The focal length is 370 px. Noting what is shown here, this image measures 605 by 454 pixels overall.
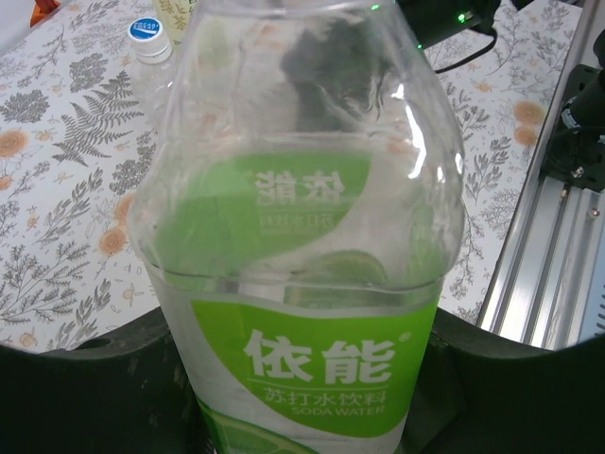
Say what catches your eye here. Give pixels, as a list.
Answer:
- green tint (302, 284)

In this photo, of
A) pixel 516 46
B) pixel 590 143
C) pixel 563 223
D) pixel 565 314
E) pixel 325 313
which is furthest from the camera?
pixel 516 46

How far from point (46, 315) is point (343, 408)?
15.38 inches

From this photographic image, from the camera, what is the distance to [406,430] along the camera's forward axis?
0.090m

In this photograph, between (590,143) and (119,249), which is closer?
(119,249)

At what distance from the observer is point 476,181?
43.4 centimetres

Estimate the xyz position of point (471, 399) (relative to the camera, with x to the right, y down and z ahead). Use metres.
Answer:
(0.030, 0.030, 0.063)

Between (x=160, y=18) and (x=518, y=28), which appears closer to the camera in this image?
(x=160, y=18)

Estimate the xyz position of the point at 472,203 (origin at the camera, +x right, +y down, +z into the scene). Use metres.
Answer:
(0.198, -0.027, 0.421)

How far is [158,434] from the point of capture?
7.5cm

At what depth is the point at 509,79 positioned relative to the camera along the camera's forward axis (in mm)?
505

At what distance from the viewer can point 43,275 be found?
382 millimetres

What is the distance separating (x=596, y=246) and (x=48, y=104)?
0.684 m

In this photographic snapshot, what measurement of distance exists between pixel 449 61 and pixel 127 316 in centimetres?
52.6

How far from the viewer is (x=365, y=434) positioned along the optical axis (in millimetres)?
82

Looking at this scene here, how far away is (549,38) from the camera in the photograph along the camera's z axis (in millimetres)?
542

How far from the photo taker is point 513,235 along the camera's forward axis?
0.406 m

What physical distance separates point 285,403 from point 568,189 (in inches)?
19.07
